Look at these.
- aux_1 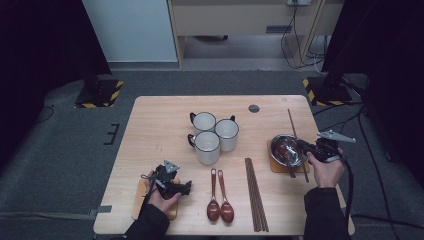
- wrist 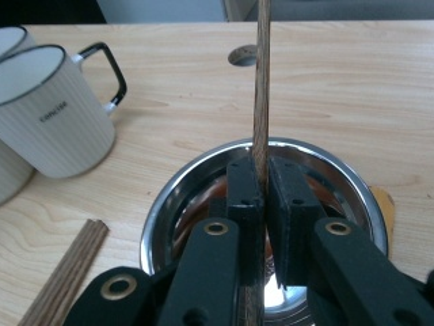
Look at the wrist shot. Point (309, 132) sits 26.5 cm from the camera.
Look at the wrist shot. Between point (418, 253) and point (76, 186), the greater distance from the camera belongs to point (76, 186).
